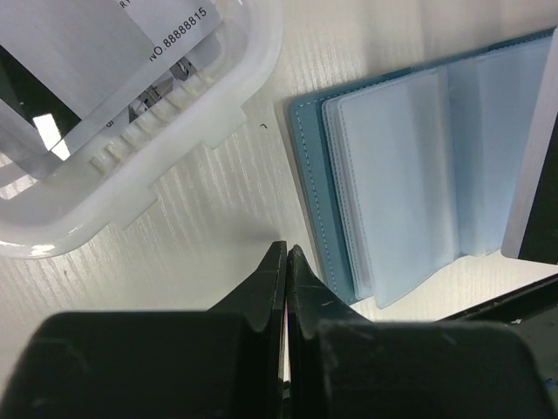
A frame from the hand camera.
lens-to-spot at pixel (47, 381) distance:
30 mm
distance between the spot at pixel (207, 66) and the spot at pixel (113, 97):
35 mm
measured depth of the spot at pixel (452, 198):
167 mm
